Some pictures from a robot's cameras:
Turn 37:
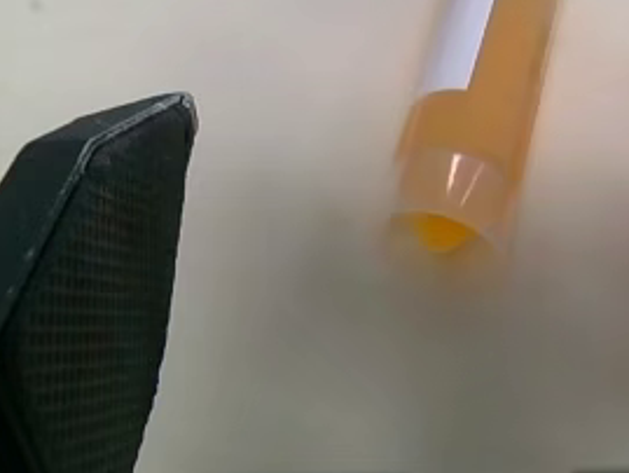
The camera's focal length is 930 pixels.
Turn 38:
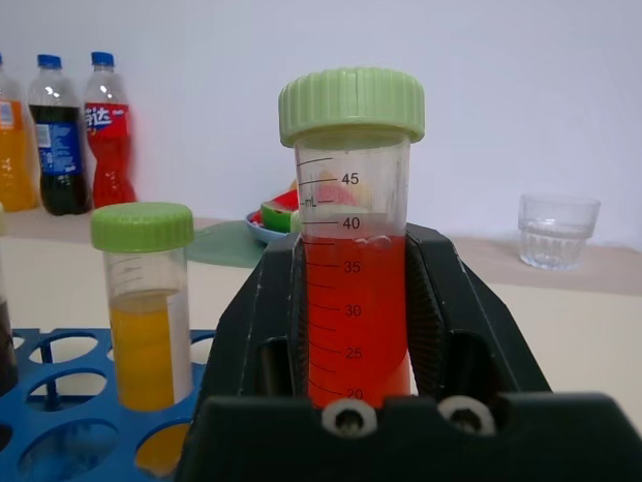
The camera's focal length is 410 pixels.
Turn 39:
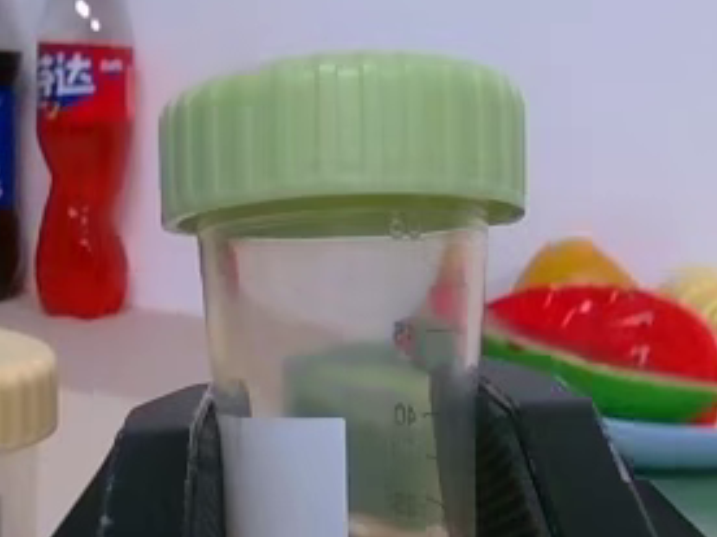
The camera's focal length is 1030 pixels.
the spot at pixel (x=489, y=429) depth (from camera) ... 8.8 cm
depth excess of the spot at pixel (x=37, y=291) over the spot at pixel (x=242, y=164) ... 67.0 cm
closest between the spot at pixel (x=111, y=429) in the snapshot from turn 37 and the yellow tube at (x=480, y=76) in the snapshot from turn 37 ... the spot at pixel (x=111, y=429) in the snapshot from turn 37
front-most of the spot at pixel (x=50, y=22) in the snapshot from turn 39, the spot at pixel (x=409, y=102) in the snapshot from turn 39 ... the spot at pixel (x=409, y=102) in the snapshot from turn 39
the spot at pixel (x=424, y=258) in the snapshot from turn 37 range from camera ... 19.1 cm
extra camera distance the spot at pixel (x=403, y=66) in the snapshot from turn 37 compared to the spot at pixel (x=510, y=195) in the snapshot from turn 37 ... 3.8 cm
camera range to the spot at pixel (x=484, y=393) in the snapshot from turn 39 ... 9.4 cm
